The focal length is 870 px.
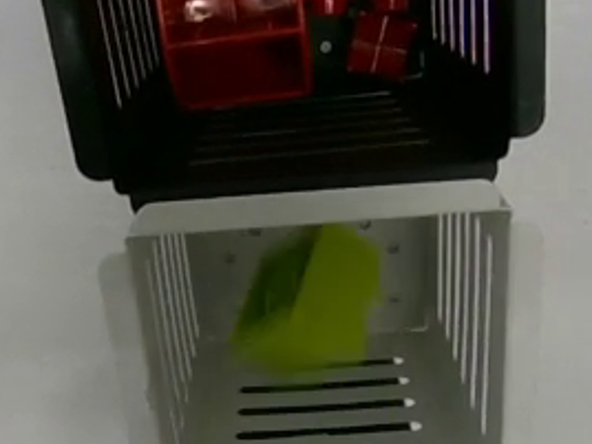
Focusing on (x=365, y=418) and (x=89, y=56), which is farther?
(x=365, y=418)

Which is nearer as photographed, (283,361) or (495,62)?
(495,62)

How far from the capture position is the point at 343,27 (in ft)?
0.79

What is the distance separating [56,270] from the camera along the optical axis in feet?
0.92

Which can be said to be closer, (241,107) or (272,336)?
(241,107)

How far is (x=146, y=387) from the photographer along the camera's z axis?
17.6cm

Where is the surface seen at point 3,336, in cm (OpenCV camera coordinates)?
(-9.7, 3.8, 28.7)

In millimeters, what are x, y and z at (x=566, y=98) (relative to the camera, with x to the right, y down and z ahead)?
(81, -36, 267)

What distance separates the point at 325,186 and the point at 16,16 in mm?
137

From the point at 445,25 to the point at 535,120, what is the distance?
0.208ft

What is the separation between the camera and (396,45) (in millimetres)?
238

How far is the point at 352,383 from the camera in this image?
0.26m

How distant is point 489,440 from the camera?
7.63 inches

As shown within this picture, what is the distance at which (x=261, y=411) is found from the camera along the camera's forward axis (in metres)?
0.24

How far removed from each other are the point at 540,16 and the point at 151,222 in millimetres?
78

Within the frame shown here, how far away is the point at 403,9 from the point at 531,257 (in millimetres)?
93

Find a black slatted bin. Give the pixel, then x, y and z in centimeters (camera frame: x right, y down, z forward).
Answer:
(56,34), at (-4.1, -3.2, 15.5)

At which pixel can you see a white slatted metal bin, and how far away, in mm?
[160,387], 188 mm

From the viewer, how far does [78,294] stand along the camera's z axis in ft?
0.93
